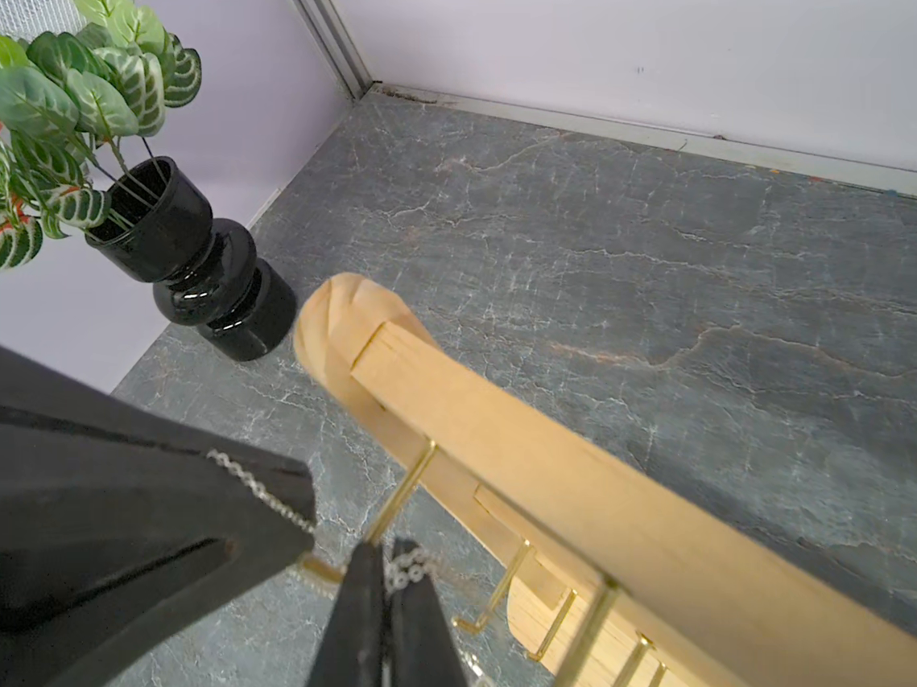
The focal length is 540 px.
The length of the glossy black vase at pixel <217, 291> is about 19.5 centimeters.
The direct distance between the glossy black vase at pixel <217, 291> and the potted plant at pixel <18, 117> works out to 18.6 centimeters.
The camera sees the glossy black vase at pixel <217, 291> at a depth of 47.1 centimeters.
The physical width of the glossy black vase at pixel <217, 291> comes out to 9.7 centimeters.
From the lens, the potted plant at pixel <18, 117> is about 36.4 centimeters away.
